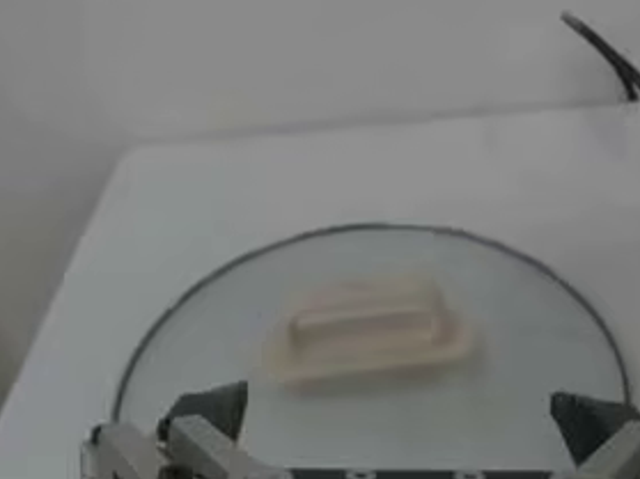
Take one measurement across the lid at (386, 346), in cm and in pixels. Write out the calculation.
Physical span ≈ 27.7 cm
Edge pixels: (144, 342), (616, 350)
Span in the image = √((616 - 144)² + (350 - 342)²) = 472 px
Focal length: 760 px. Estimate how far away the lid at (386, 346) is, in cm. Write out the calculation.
Distance from the camera = focal length × physical span / span in the image = 760 × 27.7 / 472 = 44.6 cm
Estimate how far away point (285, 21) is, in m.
0.605
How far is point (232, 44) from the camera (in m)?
0.613
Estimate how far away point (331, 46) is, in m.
0.618
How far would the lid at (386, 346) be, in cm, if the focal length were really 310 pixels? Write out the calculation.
Distance from the camera = focal length × physical span / span in the image = 310 × 27.7 / 472 = 18.2 cm
